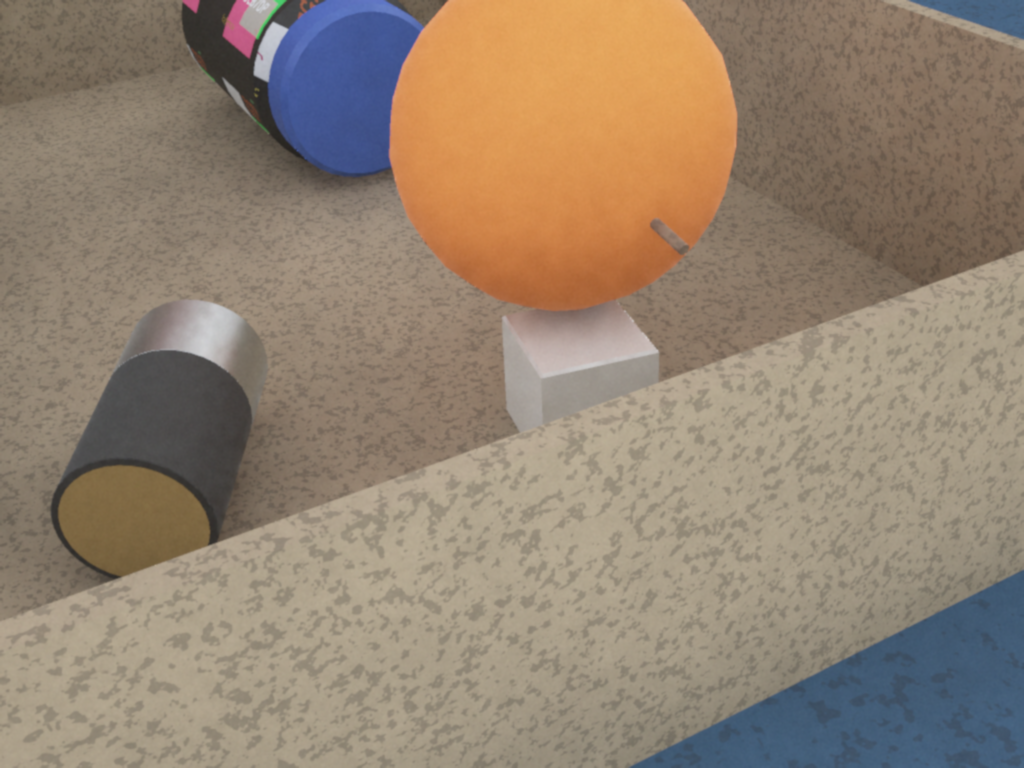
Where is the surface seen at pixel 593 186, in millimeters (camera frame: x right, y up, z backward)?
(16, 39, -240)

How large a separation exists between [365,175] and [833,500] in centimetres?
24.7

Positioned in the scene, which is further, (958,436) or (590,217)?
(590,217)

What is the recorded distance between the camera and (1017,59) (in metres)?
0.289

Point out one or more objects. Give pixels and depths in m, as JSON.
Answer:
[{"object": "battery", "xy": [163, 441], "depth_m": 0.241}]

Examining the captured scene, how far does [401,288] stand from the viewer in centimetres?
35.2

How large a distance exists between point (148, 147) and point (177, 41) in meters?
0.085

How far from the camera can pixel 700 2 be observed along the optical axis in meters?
0.390

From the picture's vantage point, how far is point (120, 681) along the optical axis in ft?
0.490

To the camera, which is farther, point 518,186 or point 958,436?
point 518,186

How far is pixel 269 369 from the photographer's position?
319mm

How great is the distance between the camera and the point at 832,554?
0.213m

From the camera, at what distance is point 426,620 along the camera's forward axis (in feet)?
0.560

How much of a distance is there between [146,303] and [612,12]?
0.174 m

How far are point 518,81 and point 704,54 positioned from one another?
42 mm

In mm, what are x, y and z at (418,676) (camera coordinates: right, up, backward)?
(-13, -42, -175)

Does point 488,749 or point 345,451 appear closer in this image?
point 488,749

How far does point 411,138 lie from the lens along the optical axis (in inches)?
9.95
